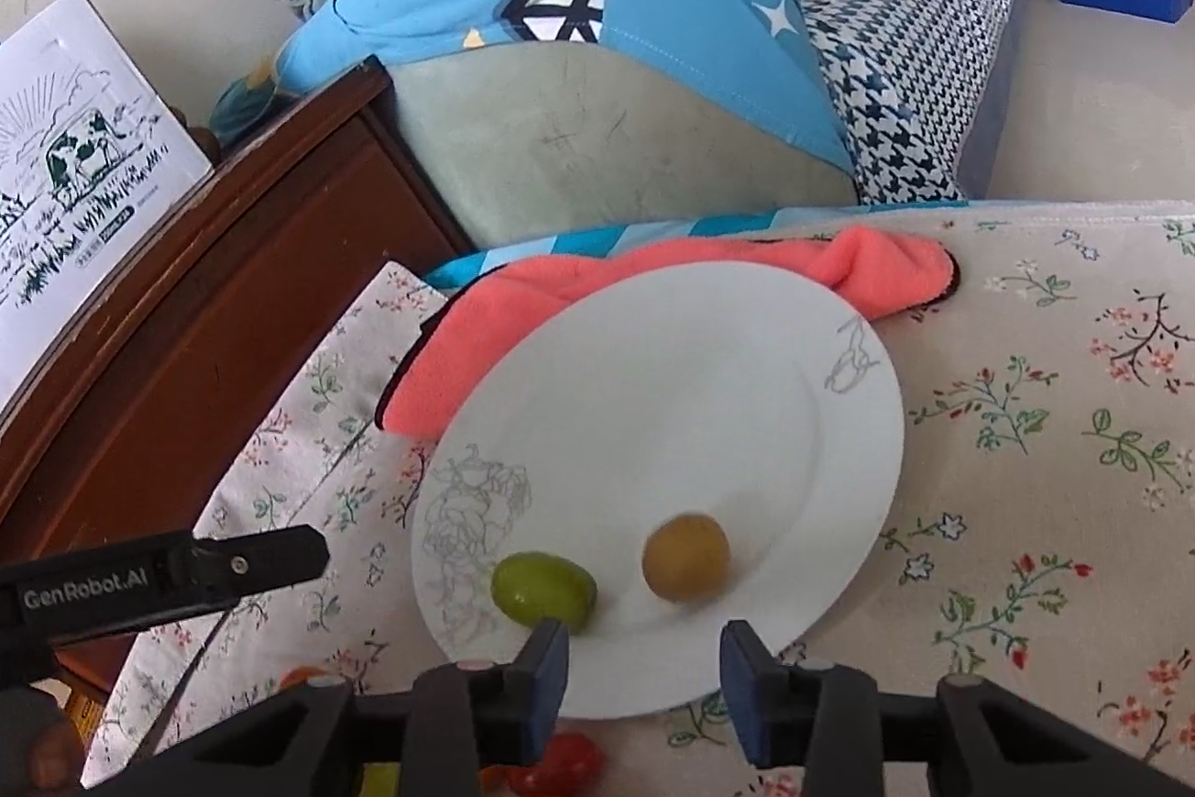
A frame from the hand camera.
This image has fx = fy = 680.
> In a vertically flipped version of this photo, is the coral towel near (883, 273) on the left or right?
right
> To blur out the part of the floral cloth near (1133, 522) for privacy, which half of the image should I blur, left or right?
right
